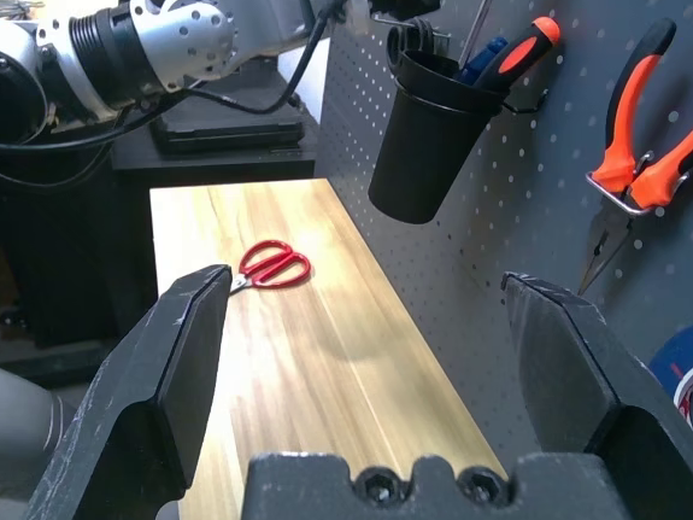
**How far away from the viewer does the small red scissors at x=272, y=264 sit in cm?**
About 63.6 cm.

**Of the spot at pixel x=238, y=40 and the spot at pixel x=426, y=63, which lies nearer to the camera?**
Going with the spot at pixel x=238, y=40.

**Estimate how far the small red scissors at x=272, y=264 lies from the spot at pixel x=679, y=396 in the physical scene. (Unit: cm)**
They're about 46.5 cm apart.

